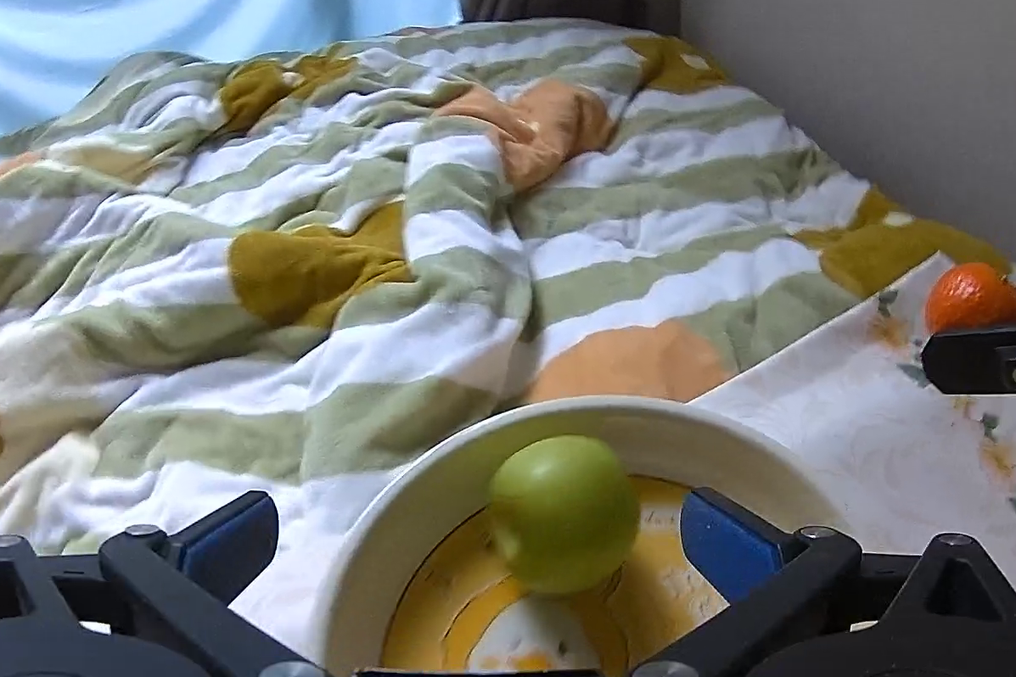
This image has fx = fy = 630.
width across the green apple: 4.8 centimetres
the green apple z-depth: 18.4 centimetres
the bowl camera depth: 22.5 centimetres
